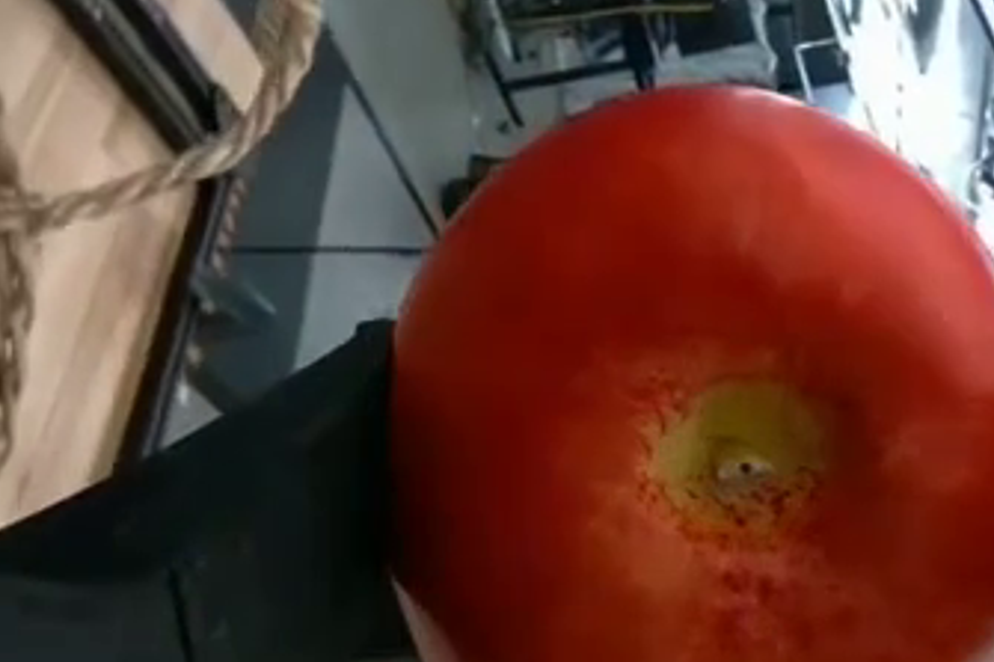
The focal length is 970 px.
Distance from the claw tips to the red apple at [722, 434] is estimated at 0.022 meters.
